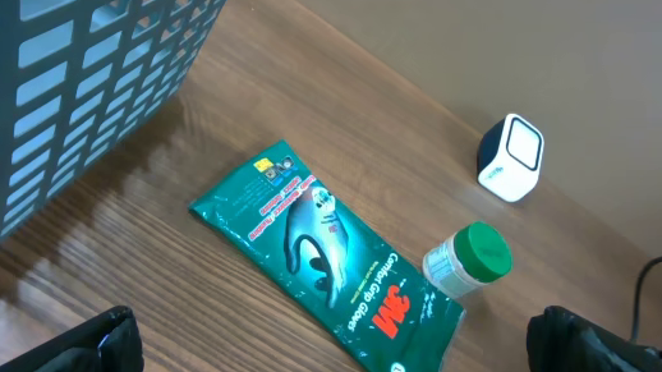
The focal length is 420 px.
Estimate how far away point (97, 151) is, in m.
0.341
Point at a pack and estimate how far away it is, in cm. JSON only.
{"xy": [272, 207], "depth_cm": 41.4}
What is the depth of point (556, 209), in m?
0.789
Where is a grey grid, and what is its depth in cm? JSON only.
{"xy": [0, 188], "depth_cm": 23.0}
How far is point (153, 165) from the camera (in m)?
0.393
